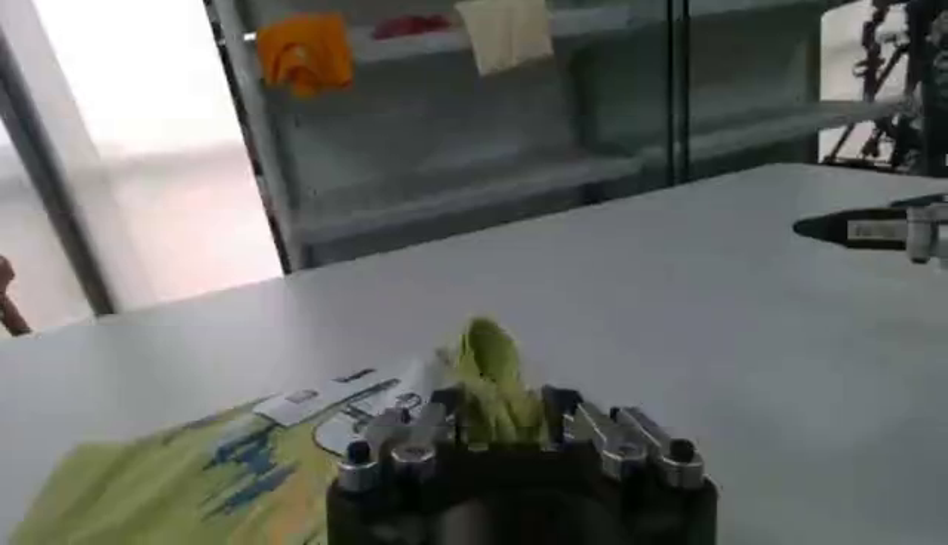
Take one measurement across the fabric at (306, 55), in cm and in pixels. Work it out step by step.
Physical size ≈ 18.4 cm
Opposite edges: (260, 65), (348, 46)
Size in the image = √((348 − 260)² + (65 − 46)²) = 90 px
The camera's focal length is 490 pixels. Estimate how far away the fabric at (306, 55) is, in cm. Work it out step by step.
Distance = focal length × physical size / size in the image = 490 × 18.4 / 90 = 100.2 cm
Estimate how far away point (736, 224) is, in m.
0.533
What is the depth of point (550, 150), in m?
1.563
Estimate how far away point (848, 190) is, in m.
0.592
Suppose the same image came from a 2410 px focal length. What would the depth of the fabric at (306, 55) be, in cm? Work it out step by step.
Distance = focal length × physical size / size in the image = 2410 × 18.4 / 90 = 492.7 cm
